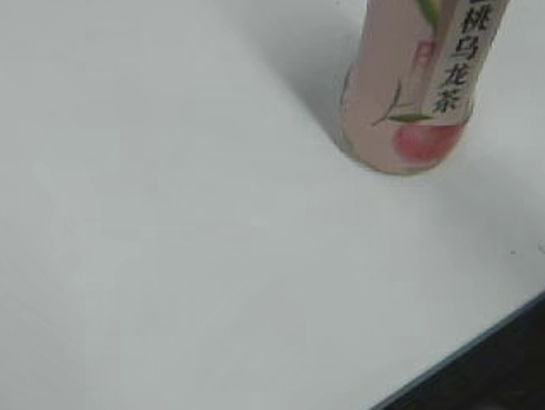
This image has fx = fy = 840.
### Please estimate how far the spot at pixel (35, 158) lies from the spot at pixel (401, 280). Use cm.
about 19.0 cm

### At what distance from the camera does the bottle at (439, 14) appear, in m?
about 0.335 m

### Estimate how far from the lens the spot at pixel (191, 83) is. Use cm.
about 45.2 cm

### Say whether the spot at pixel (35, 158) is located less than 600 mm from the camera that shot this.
yes

